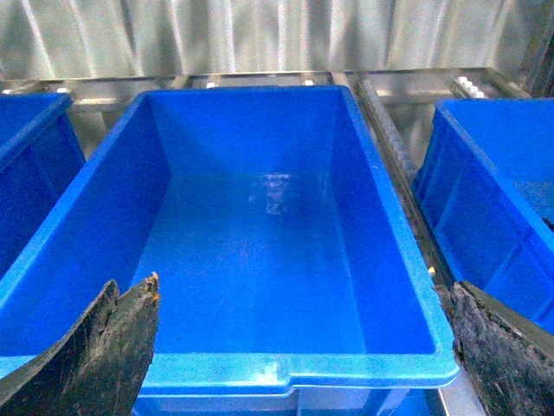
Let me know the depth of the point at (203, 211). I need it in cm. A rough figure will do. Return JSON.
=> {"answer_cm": 64}
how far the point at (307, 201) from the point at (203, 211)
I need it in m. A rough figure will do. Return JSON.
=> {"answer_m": 0.19}
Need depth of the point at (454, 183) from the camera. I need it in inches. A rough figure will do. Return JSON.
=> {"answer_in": 20}
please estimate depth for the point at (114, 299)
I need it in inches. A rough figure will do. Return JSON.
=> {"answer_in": 3}
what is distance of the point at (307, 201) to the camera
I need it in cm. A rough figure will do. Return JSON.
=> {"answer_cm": 65}
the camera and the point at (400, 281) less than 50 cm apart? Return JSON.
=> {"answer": true}
